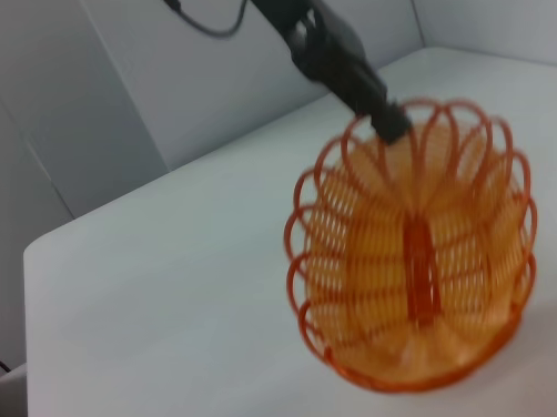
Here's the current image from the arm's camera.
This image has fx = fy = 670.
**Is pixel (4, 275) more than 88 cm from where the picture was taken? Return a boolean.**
true

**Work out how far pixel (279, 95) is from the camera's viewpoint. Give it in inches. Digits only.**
36.7

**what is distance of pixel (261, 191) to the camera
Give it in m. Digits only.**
0.705

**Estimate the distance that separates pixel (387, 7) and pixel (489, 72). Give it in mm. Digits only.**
235

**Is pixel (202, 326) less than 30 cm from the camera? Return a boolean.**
false

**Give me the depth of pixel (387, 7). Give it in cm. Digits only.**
93.3

